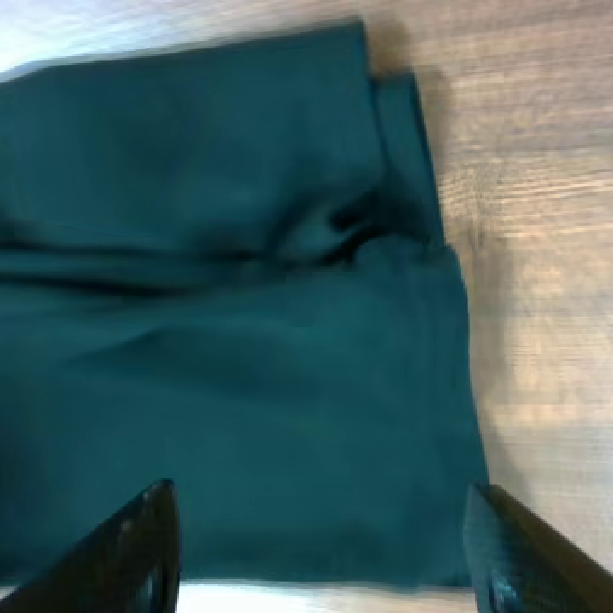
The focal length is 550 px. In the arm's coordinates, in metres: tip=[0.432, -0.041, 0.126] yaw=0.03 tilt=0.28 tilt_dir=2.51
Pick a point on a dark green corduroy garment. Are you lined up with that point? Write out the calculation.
Dark green corduroy garment: pixel (130, 290)
Going straight down, the gripper lands at: (409, 317)
Offset right in the picture ≈ -0.124 m
Offset up in the picture ≈ 0.003 m
Picture right, in the arm's axes = (cos(yaw), sin(yaw)) = (cos(0.03), sin(0.03)) = (1.000, 0.030)
Picture up, in the arm's axes = (-sin(yaw), cos(yaw)) = (-0.030, 1.000)
Move = offset right · picture right + offset up · picture up = -0.124 · (1.000, 0.030) + 0.003 · (-0.030, 1.000) = (-0.124, -0.001) m
New position = tip + move = (0.432, -0.041) + (-0.124, -0.001) = (0.308, -0.042) m
Distance to move = √((-0.124)² + (-0.001)²) = 0.124 m
Lined up (within 0.02 m)? 0.124 ≥ 0.02, so no
